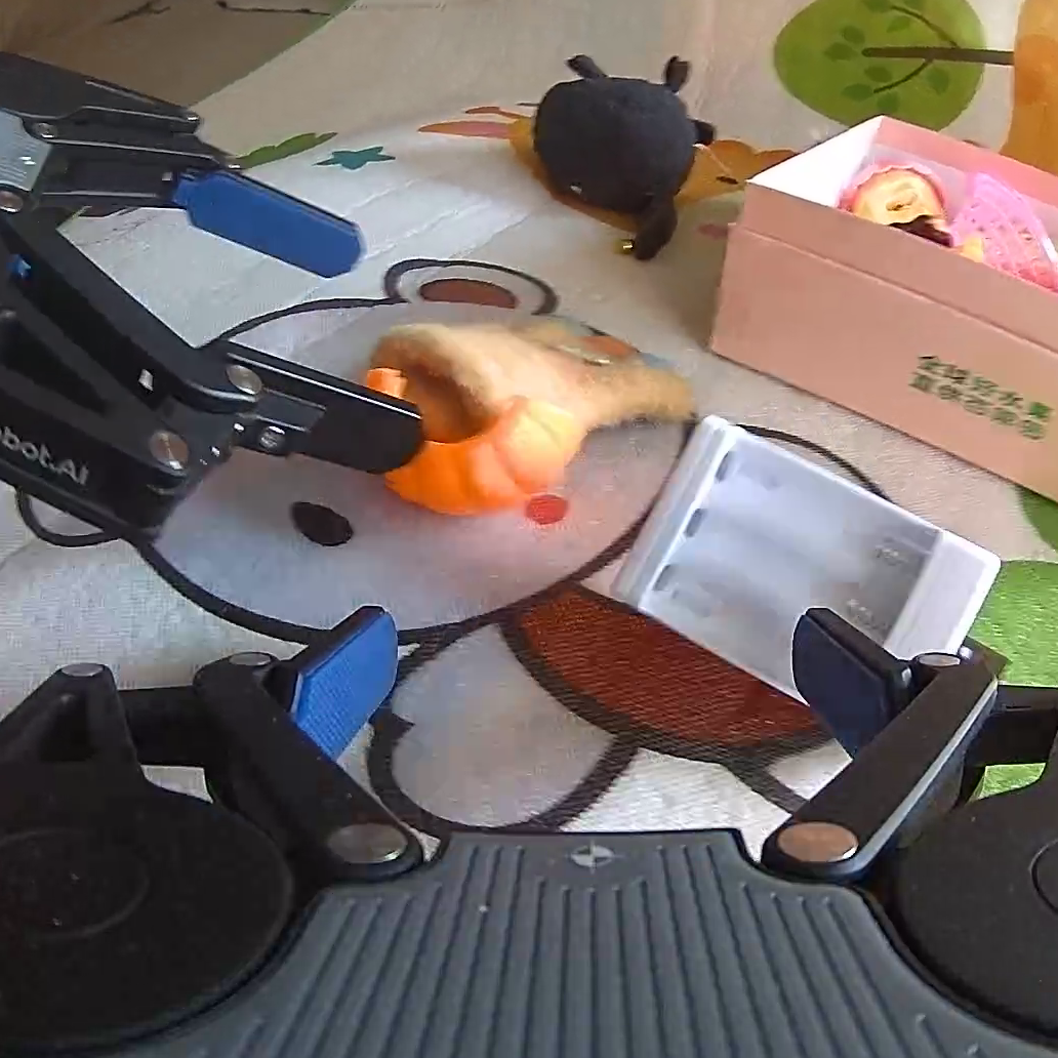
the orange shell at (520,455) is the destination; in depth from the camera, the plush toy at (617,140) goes closer
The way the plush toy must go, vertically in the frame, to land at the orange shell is down.
